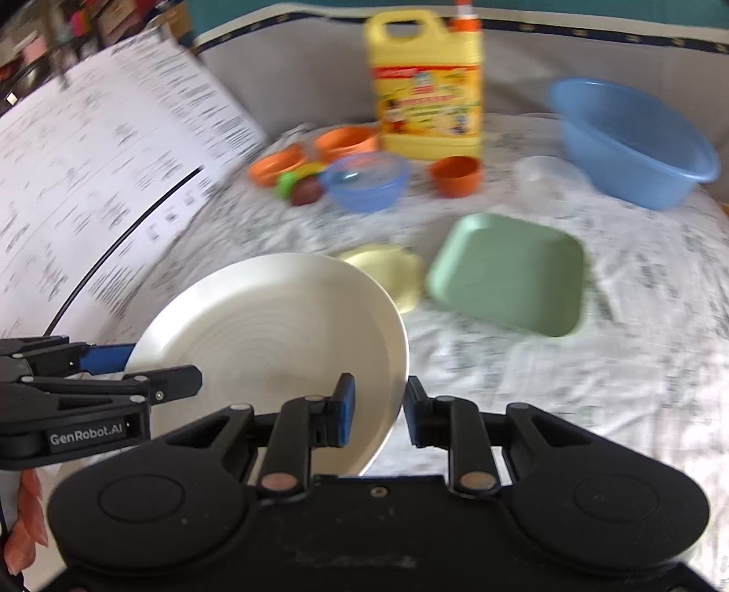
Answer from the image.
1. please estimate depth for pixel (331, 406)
~4.0 in
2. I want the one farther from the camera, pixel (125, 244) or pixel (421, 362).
pixel (125, 244)
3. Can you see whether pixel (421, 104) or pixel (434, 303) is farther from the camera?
pixel (421, 104)
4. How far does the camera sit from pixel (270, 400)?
~6.5 in
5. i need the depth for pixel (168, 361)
~7.1 in
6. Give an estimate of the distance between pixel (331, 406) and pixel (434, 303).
~8.2 in
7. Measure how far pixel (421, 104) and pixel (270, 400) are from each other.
~16.1 in
